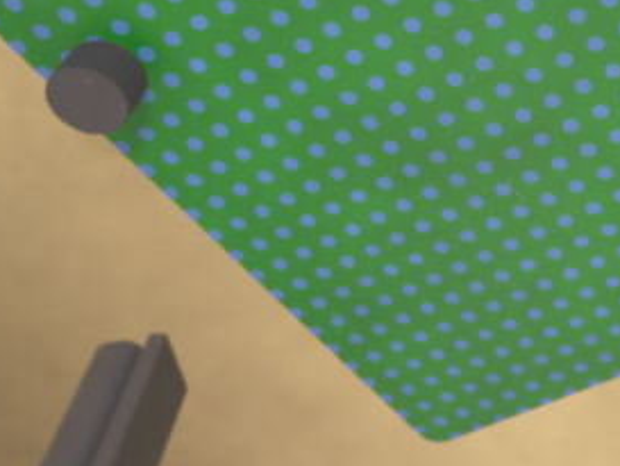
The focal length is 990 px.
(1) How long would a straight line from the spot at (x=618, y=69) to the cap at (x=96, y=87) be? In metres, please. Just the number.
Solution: 0.189
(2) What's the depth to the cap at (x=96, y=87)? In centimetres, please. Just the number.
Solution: 38.4
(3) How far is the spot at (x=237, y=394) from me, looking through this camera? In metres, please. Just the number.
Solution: 0.518
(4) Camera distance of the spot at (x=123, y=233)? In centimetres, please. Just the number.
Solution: 46.0
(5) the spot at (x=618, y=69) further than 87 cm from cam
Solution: No
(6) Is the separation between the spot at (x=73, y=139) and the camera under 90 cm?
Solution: Yes
